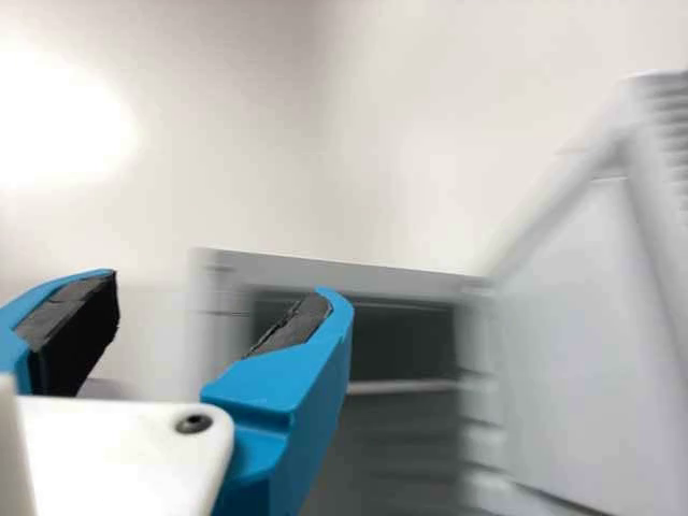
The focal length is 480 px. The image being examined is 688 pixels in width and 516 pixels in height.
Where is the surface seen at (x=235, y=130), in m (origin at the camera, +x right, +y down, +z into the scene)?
(-0.088, -0.104, 0.399)

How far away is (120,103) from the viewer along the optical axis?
0.371 meters

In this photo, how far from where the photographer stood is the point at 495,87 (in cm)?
42.4

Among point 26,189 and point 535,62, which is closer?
point 26,189

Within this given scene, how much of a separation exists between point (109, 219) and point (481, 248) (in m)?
0.287

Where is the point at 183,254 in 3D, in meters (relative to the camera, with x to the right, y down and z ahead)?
(-0.115, -0.002, 0.350)

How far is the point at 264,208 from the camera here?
1.262 ft

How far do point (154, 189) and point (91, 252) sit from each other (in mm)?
63

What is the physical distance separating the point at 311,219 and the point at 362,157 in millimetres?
80

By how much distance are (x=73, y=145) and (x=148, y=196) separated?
62 millimetres

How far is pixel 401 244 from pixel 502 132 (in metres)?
0.129

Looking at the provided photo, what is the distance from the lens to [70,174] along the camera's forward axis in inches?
13.36

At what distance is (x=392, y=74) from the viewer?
459 mm

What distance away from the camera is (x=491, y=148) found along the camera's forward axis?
41.7 centimetres

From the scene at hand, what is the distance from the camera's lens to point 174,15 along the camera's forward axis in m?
0.416

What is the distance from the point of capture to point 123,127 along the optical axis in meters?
0.366

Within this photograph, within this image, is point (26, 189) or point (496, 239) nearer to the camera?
point (26, 189)

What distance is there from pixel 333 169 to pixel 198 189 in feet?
0.377

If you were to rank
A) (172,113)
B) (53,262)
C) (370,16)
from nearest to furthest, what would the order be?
(53,262), (172,113), (370,16)

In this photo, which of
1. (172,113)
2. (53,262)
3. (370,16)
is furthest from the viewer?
(370,16)

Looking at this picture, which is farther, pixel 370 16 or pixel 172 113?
pixel 370 16

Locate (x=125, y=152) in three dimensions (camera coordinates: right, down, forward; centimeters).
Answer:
(-16.1, -7.7, 36.0)

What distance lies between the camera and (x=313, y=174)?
0.409 m
